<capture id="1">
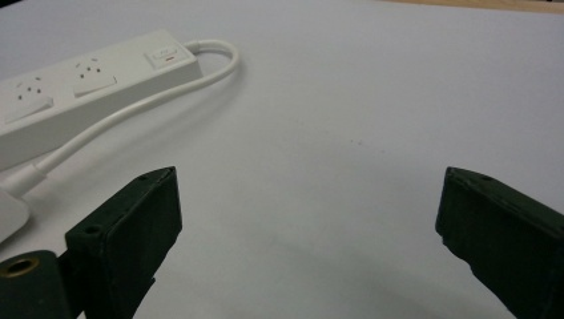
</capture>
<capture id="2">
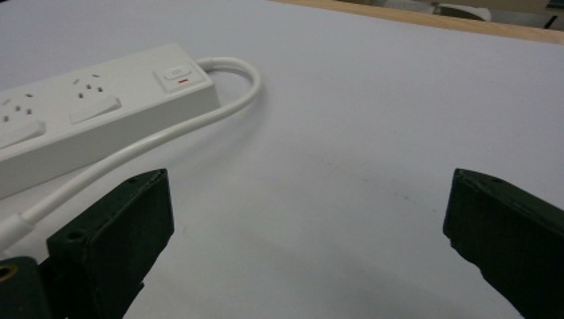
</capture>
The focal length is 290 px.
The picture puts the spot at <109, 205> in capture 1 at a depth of 6.9 cm.
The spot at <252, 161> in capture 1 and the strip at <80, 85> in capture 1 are 14.9 cm apart.
